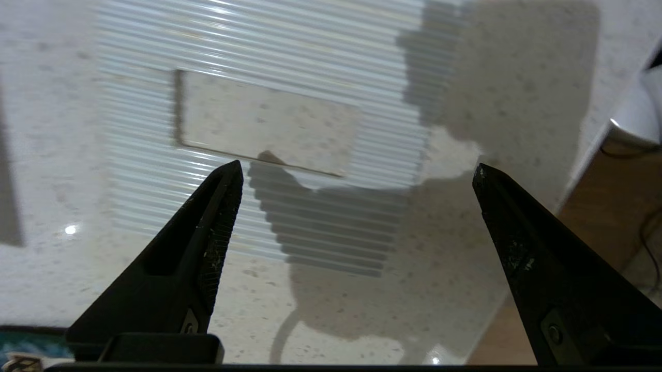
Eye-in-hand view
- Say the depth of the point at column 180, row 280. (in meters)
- It's roughly 0.078 meters from the lens.
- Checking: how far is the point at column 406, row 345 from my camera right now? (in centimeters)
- The depth is 18.0 centimeters.
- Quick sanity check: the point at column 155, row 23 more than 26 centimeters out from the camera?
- no
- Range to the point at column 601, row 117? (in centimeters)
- Looks like 12.8 centimeters.
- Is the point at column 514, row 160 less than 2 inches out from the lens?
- no
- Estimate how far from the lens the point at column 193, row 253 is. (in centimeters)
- Looks like 8.5 centimeters.
